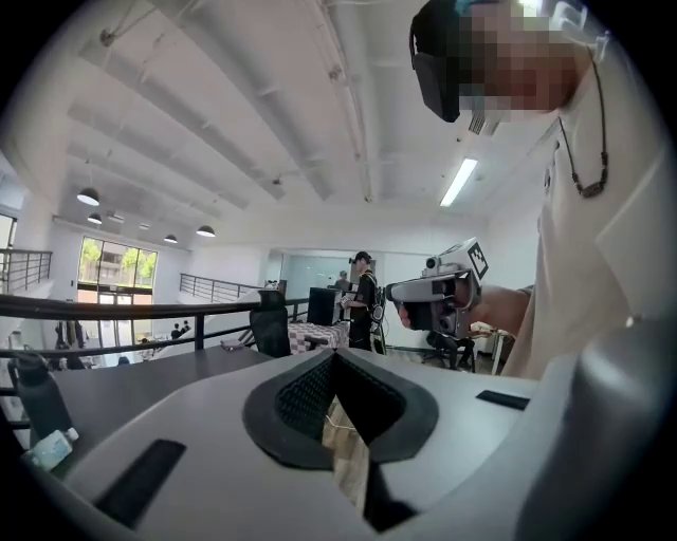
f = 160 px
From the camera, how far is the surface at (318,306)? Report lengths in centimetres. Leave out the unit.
175.7
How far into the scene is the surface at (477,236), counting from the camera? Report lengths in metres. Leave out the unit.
2.627
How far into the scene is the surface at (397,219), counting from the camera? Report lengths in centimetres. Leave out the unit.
313.0
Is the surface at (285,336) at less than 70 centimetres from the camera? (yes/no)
no
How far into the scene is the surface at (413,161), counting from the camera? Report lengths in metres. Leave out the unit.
2.009
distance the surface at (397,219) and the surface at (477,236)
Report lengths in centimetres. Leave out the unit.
176.4
